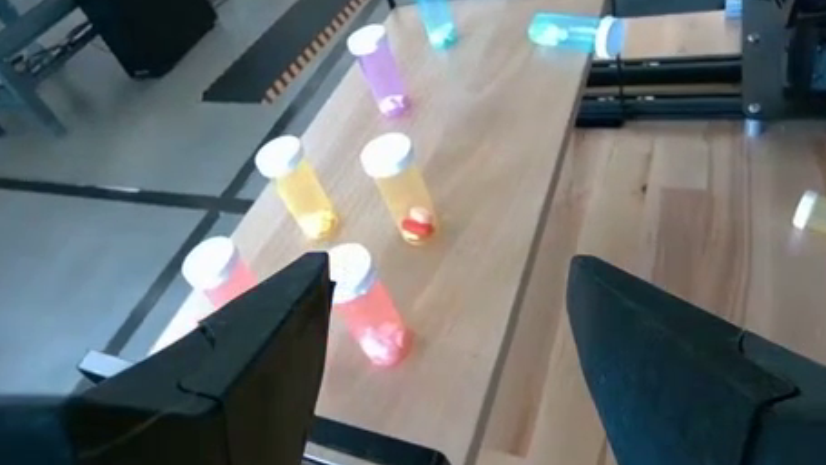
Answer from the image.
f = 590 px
**Question:** Based on the wrist camera, what up or down move of the end effector aligns it with the pale blue-green bottle at (x=570, y=31), in cm? Number only. Count down as positive.
**Answer:** -1.2

**Question:** I'm teleoperating. How do I nudge the gripper in its own frame to get to the pink bottle at (x=363, y=306), in cm? Number only. Count right and down and forward as positive.
**Answer:** [-2.8, 7.8, 11.7]

**Question:** Lateral offset direction of the pale blue-green bottle at (x=570, y=31) relative to the TCP: left or right?
**Answer:** right

**Question:** find the forward offset of the yellow bottle at (x=280, y=158) from the fingertips along the gripper's axis
Measure in cm. Number only.
**Answer:** 20.9

**Question:** How far must you still advance to be level with the pale blue-green bottle at (x=570, y=31), in cm? Number only.
**Answer:** 33.9

**Question:** Relative to the TCP, is the yellow bottle at (x=280, y=158) off to the right? Reply YES or NO.
**Answer:** NO

